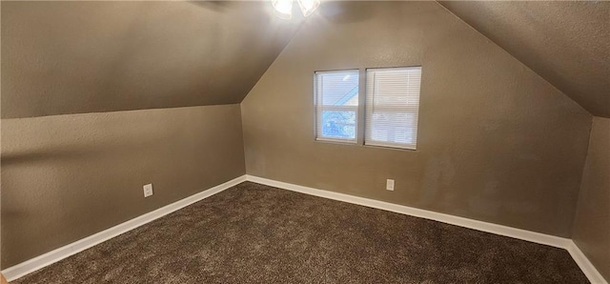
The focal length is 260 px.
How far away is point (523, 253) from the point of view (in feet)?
6.77

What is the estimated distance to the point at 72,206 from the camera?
2.17 meters

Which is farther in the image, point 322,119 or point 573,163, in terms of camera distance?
point 322,119

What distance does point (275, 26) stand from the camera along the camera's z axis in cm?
266

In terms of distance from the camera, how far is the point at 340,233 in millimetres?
2408

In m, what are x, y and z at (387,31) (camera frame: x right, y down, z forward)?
(0.79, -1.06, 2.52)

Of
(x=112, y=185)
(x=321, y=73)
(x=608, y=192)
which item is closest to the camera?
(x=608, y=192)

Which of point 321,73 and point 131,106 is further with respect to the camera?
point 321,73

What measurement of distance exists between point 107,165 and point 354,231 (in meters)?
2.34

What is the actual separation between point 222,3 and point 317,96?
1.46 metres

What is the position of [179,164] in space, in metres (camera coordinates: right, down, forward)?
(-1.43, 0.26, 3.00)

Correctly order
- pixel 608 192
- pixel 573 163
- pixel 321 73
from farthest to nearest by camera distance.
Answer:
pixel 321 73
pixel 573 163
pixel 608 192

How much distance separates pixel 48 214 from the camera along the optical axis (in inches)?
80.7

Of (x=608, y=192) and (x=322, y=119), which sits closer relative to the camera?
(x=608, y=192)

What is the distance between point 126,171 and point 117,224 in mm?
503

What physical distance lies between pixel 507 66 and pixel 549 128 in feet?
1.91

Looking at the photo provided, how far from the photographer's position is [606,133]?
5.78 ft

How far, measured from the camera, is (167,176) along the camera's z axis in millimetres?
2883

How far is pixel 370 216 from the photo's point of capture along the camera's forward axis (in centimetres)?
271

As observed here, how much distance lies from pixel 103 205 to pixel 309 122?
7.20 ft

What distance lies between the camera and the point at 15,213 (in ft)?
6.26

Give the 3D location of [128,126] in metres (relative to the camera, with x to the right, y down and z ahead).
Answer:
(-1.69, -0.15, 2.51)

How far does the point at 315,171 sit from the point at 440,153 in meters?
1.41
